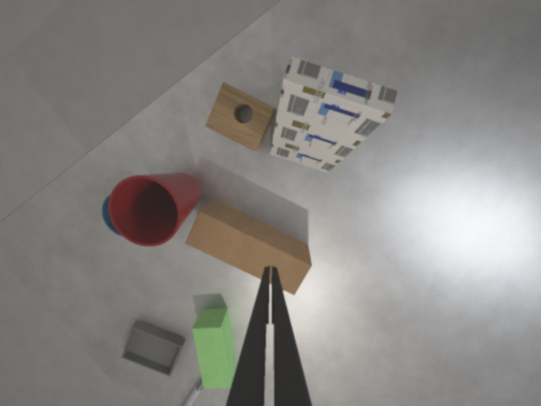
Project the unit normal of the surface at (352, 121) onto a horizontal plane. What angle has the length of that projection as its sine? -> 67°
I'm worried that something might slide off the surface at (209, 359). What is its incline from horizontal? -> 0°
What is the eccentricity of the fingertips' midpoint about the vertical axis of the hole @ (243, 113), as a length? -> 5 in
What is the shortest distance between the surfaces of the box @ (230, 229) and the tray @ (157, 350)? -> 8 in
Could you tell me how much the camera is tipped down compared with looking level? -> 75°
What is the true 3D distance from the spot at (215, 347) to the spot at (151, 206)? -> 9 in
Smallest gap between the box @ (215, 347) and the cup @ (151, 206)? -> 6 in
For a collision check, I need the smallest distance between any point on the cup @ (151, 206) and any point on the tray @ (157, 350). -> 8 in
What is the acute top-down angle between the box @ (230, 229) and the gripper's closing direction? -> 26°
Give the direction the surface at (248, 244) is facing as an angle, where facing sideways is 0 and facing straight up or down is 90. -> 90°
